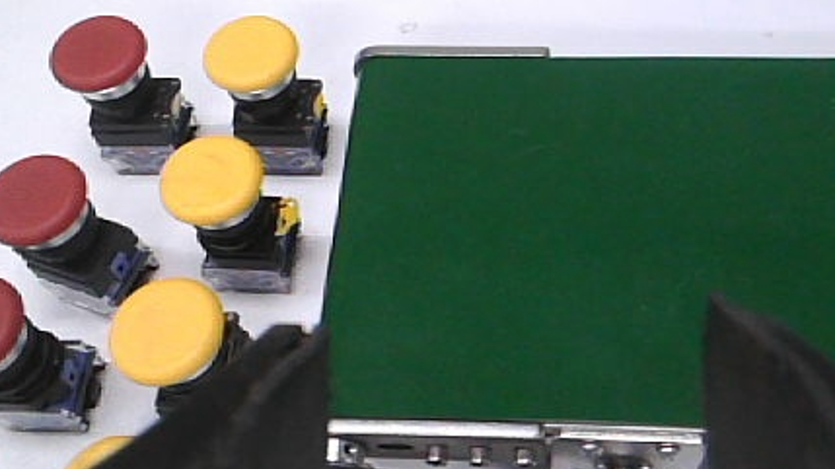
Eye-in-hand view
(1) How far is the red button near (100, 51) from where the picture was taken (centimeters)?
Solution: 39.1 cm
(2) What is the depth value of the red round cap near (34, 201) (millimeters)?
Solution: 352 mm
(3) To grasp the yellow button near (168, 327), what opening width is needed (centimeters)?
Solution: 3.7 cm
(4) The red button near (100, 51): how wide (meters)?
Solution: 0.038 m
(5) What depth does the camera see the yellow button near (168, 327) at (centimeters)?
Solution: 32.2 cm
